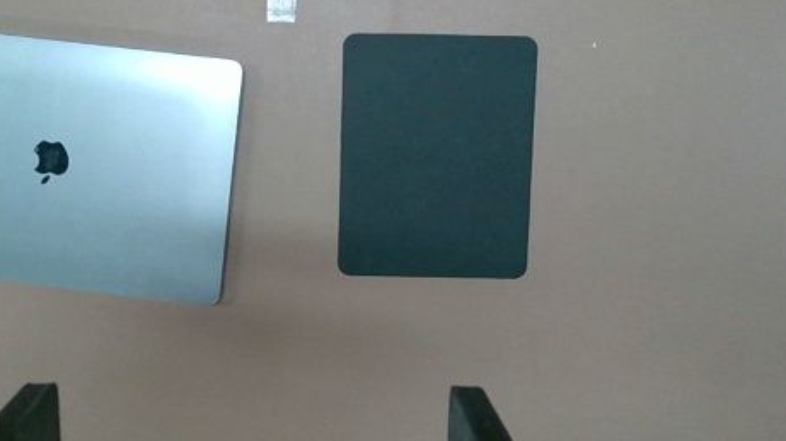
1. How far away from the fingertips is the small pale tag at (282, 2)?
43.4 cm
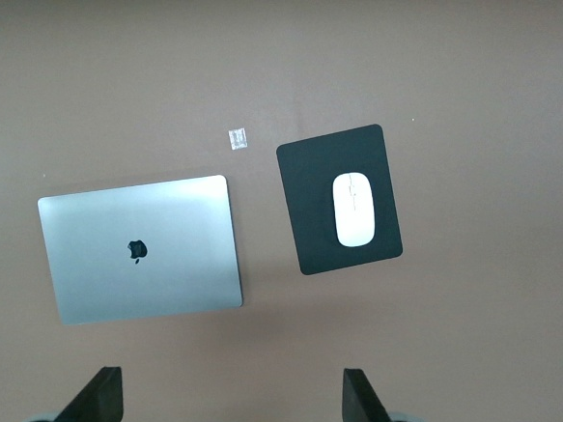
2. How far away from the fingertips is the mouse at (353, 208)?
44.3 cm
